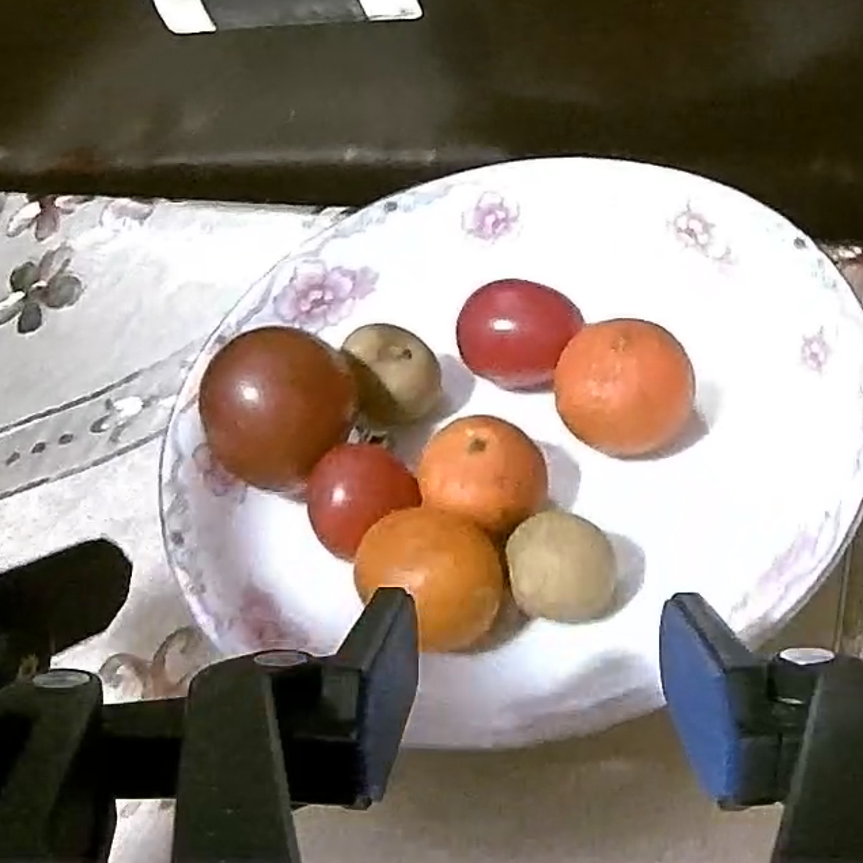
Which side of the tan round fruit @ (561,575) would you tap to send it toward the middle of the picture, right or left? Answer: Right.
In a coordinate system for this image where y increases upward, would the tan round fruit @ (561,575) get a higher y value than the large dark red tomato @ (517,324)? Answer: No.
